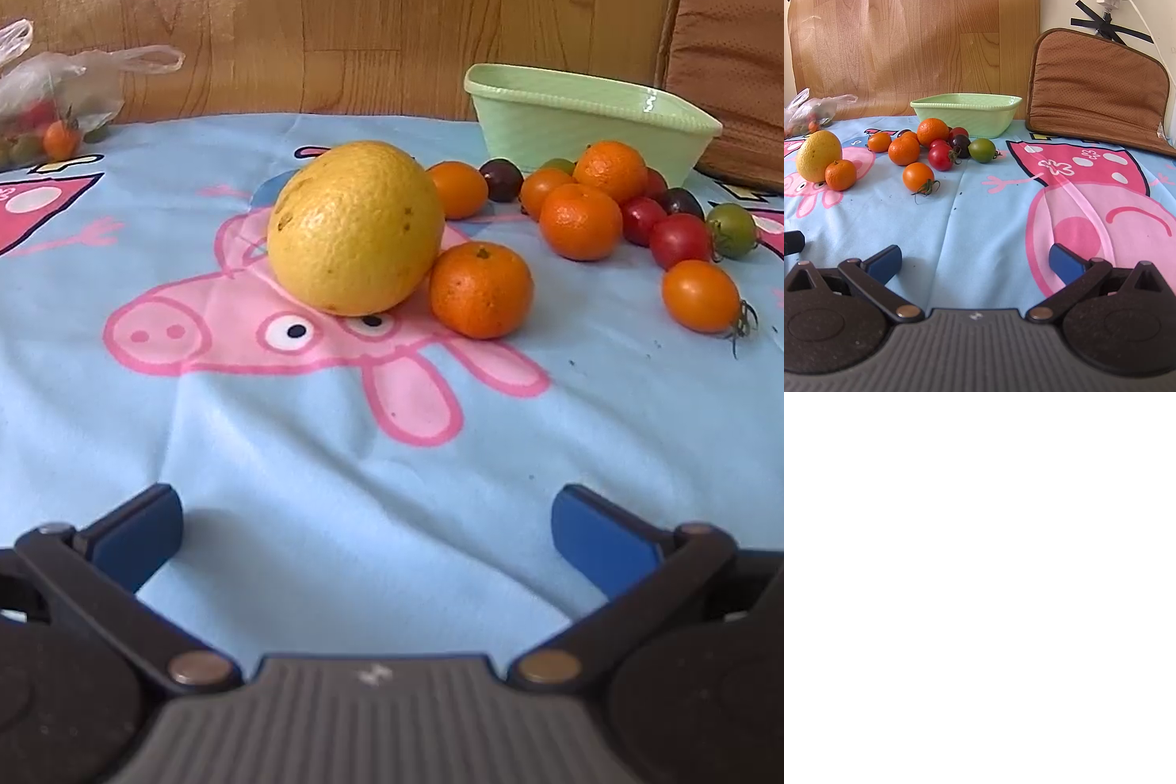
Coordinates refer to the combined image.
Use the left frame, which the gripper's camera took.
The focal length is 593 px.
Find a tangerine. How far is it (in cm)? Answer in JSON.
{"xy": [481, 289], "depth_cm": 19.3}
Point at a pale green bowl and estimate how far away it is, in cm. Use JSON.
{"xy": [590, 126], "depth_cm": 31.3}
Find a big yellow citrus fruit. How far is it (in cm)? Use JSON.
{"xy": [356, 230], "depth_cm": 18.2}
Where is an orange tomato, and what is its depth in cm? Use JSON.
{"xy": [702, 295], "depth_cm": 20.3}
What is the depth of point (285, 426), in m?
0.170
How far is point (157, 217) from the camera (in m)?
0.285
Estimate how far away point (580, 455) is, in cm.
16.4
